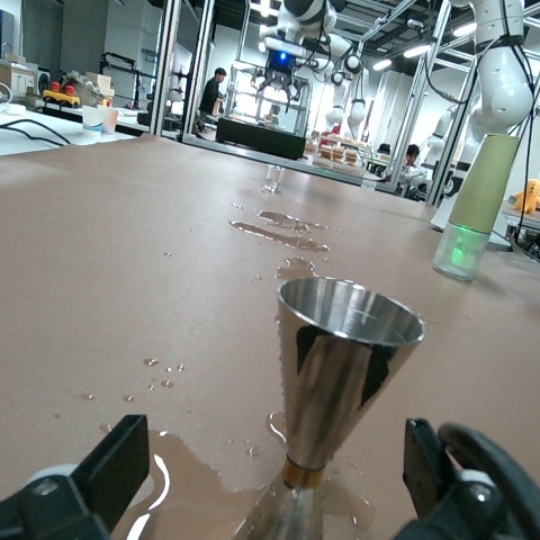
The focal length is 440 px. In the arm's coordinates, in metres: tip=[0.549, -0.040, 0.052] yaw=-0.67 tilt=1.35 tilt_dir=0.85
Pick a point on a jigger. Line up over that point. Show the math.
Jigger: pixel (329, 360)
Spot straight below the gripper: (276, 439)
Offset right in the image ~ 0.007 m
Offset up in the image ~ -0.029 m, after correcting for the viewing angle (in raw pixels, the point is above the landing spot)
Image right, in the arm's axes = (cos(yaw), sin(yaw)) = (cos(-0.67), sin(-0.67)) = (0.784, -0.621)
Image up, in the arm's axes = (-sin(yaw), cos(yaw)) = (0.621, 0.784)
Move = offset right * image right + offset up * image up = 0.007 * (0.784, -0.621) + (-0.029) * (0.621, 0.784) = (-0.013, -0.027) m
Target = tip + move = (0.549, -0.040) + (-0.013, -0.027) = (0.536, -0.067) m
Distance to move = sqrt((-0.013)**2 + (-0.027)**2) = 0.030 m
Lined up to begin with (within 0.02 m)? 0.030 >= 0.02, so no
